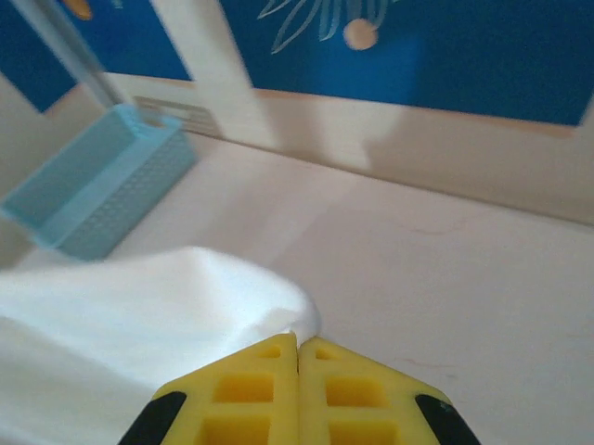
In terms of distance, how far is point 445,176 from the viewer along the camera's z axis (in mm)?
499

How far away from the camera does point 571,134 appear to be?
36.7cm

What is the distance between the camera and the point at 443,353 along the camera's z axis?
387 mm

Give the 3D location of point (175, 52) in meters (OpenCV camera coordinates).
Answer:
(-0.188, -0.269, 0.572)

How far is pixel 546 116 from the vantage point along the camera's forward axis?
1.201 feet

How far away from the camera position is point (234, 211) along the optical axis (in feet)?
1.92

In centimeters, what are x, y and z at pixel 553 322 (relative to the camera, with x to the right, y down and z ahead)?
(27.1, 10.4, 37.8)

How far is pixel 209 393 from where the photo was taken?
6.4cm

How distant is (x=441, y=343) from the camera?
0.39 m

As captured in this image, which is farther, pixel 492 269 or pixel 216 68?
pixel 216 68

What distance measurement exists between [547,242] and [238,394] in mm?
473

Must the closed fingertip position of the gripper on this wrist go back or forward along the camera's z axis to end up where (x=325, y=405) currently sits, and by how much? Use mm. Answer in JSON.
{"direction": "back", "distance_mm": 33}

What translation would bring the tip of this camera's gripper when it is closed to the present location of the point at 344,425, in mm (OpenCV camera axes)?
(7, -1, -35)

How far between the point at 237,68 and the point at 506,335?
48.7 centimetres

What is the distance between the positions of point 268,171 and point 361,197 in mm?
173

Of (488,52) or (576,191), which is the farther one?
(576,191)

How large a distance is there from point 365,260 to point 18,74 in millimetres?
673

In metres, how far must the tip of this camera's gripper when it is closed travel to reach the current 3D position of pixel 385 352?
0.34

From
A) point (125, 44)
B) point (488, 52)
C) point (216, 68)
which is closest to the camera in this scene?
point (488, 52)

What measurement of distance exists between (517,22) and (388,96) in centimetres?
15.2

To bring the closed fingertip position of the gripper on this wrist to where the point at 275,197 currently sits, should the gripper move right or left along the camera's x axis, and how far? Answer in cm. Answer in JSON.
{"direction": "left", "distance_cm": 3.3}

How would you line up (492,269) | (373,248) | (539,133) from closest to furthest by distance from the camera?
(539,133) → (492,269) → (373,248)

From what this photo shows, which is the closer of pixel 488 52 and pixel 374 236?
pixel 488 52

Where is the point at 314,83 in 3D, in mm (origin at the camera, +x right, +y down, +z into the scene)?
(25, -185, 484)

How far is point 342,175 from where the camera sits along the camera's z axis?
1.881 feet

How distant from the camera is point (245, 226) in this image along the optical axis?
562mm

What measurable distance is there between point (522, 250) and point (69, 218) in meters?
0.73
